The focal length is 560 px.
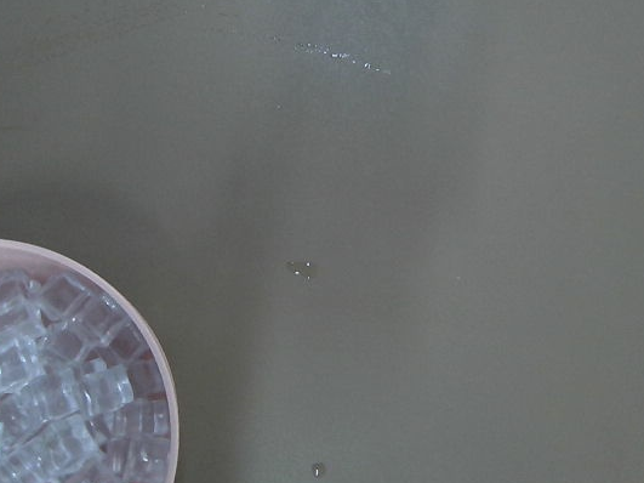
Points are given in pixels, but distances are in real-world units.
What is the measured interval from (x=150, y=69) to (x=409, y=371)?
0.275 meters

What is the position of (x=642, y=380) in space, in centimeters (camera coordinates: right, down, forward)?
(22.6, 9.8, 39.1)

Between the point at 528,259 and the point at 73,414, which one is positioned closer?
the point at 73,414

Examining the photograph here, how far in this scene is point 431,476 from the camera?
0.379m

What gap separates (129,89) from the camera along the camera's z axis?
39.1 cm

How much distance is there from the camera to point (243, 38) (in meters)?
0.398

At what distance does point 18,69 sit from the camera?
0.388m

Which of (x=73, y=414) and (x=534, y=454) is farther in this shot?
(x=534, y=454)

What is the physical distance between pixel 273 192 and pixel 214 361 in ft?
0.397

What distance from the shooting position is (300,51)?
39.9 centimetres

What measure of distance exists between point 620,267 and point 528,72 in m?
0.156

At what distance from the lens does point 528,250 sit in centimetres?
39.5

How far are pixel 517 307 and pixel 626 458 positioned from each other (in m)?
0.128

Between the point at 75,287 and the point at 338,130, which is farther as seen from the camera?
the point at 338,130

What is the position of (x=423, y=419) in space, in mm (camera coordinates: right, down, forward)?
(69, 121, 382)

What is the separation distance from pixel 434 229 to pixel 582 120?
0.138 meters

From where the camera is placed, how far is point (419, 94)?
401 mm

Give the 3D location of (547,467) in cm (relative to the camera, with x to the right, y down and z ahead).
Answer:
(15.5, 15.5, 38.3)

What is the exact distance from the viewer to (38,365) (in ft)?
1.035

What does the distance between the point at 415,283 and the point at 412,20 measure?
19.1 centimetres

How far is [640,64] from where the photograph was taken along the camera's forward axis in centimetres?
41.1
